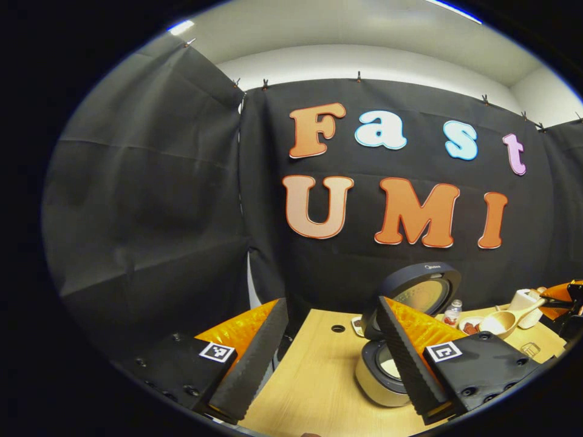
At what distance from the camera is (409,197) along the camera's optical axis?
68.3 centimetres

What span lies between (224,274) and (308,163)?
677 mm

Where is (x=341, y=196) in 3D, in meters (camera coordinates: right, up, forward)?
(0.211, 0.105, 0.798)

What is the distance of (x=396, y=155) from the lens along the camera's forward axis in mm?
698

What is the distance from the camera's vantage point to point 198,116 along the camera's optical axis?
0.65m

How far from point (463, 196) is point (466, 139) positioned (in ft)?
1.10

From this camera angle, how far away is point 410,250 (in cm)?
69.7

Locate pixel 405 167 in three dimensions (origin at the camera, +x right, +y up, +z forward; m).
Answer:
(0.472, 0.250, 0.687)

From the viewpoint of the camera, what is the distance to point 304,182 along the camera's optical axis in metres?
0.86

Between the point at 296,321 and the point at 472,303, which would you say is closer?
the point at 472,303

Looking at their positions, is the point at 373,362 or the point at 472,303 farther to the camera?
the point at 472,303

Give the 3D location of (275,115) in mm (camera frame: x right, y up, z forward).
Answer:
(-111, 613, 895)

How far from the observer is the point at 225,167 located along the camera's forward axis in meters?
0.87

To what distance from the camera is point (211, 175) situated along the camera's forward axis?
2.544ft

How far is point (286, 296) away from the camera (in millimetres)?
1059

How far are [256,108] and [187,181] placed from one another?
2.149ft

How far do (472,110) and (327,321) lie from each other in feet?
4.65

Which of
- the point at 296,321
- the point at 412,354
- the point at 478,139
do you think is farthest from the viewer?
the point at 296,321

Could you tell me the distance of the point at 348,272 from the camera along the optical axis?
0.83 meters

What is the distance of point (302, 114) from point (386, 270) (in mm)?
938

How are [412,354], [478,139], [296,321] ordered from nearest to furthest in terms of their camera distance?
[412,354], [478,139], [296,321]

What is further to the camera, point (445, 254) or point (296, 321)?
point (296, 321)

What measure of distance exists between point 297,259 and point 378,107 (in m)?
0.94
